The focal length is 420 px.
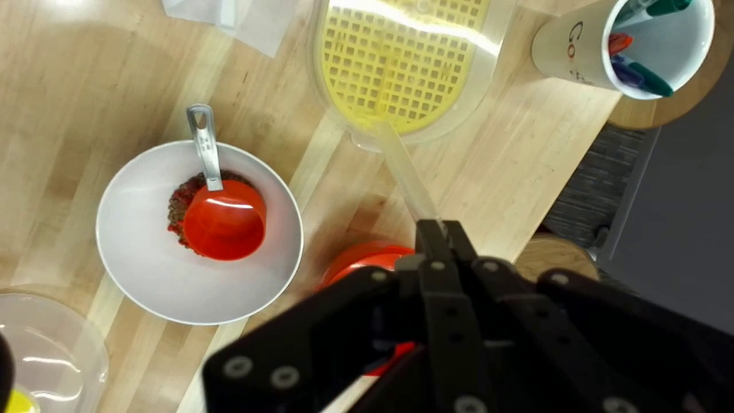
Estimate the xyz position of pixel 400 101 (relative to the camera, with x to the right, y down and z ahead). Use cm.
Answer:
(3.3, -10.6, 42.0)

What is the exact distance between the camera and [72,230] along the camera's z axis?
1.405 feet

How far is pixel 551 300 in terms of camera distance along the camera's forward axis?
0.113 meters

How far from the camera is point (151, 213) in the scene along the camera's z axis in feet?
1.333

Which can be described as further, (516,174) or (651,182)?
(651,182)

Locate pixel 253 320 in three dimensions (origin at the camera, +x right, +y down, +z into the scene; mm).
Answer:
(-132, 132, 486)

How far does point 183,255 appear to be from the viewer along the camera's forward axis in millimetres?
427

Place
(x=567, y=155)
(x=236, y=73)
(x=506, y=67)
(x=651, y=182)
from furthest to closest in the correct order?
(x=651, y=182)
(x=567, y=155)
(x=506, y=67)
(x=236, y=73)

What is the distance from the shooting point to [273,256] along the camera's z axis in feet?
1.383

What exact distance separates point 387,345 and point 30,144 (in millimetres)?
440

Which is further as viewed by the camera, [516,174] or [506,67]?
[516,174]

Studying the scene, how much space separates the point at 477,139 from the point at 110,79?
37.0cm

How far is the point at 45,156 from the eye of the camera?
0.405 m

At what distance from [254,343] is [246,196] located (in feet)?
0.996

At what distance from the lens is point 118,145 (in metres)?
0.412

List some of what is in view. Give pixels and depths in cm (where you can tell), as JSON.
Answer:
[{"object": "clear straw", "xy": [403, 172]}, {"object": "bowl", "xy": [367, 253], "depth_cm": 43.1}]

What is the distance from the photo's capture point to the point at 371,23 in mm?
398

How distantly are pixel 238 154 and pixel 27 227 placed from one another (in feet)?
0.799
